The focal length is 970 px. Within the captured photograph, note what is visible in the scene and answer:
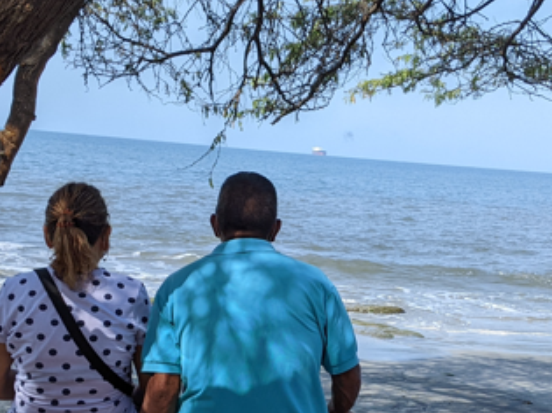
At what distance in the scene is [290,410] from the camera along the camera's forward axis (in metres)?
2.69

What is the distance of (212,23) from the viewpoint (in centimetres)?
664

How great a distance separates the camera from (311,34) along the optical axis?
22.1ft

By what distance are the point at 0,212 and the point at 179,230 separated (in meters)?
4.61

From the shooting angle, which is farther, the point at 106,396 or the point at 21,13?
the point at 106,396

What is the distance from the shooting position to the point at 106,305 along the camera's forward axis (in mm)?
2881

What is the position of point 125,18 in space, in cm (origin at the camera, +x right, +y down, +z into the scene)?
(-104, -130, 669)

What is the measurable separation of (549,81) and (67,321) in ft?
16.5

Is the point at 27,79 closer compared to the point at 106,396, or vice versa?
the point at 106,396

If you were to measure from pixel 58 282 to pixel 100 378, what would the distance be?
12.3 inches

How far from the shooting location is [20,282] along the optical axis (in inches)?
112

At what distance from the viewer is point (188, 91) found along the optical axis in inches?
265

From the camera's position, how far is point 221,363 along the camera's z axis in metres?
2.68

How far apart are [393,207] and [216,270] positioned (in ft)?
135

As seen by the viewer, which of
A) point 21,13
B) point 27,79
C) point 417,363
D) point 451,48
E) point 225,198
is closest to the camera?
point 21,13

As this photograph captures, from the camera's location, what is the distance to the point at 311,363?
2.73 meters

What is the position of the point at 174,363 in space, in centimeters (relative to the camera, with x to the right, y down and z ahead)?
(-28, 44, 272)

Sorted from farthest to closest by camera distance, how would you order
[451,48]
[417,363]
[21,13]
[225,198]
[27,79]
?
[417,363], [451,48], [27,79], [225,198], [21,13]

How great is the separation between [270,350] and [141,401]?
51cm

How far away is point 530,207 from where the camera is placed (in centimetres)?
5433

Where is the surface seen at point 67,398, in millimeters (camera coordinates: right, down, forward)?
(-614, 565, 2887)

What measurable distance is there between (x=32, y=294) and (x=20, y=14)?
32.8 inches

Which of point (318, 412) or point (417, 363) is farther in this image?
point (417, 363)
